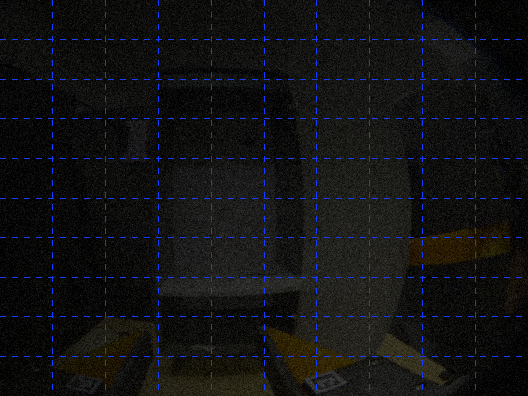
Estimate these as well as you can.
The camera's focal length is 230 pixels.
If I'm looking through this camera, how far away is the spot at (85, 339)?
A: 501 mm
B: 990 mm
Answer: A
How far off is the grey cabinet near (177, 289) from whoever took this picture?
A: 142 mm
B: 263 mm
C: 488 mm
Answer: C
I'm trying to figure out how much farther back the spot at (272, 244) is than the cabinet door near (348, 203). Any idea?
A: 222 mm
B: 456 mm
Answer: B
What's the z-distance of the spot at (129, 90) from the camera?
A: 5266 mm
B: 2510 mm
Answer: B
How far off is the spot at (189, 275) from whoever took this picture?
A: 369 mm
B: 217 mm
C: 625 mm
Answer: C
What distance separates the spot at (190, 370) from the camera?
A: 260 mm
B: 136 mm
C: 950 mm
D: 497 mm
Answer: D
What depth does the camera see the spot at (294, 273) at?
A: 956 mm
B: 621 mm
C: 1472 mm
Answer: B
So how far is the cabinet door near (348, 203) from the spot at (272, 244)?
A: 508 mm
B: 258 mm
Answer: A
